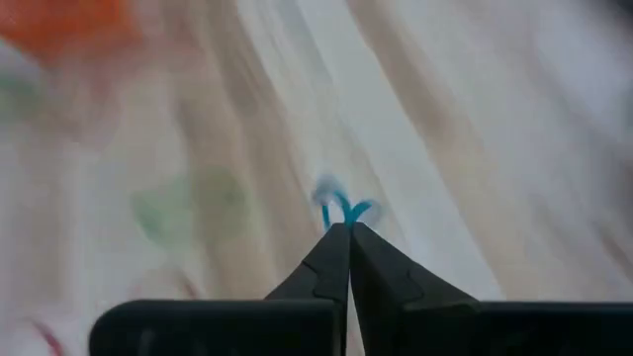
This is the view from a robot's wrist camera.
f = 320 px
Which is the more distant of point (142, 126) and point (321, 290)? Point (142, 126)
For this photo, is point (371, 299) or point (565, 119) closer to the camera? Point (371, 299)
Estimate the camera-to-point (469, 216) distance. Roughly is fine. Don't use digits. Twenty-two centimetres
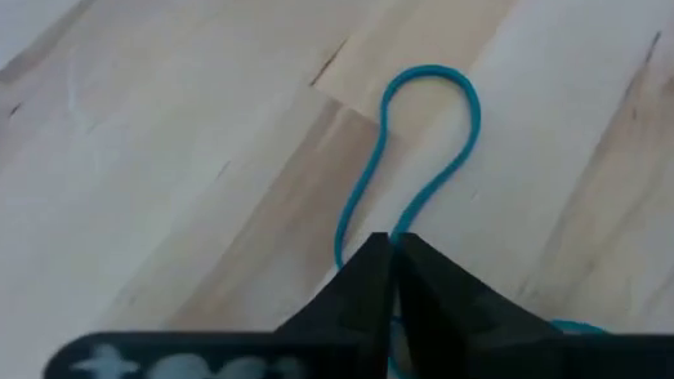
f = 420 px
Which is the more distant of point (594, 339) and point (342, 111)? Point (342, 111)
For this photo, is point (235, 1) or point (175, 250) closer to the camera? Point (175, 250)
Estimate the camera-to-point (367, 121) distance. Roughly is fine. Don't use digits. Twelve centimetres
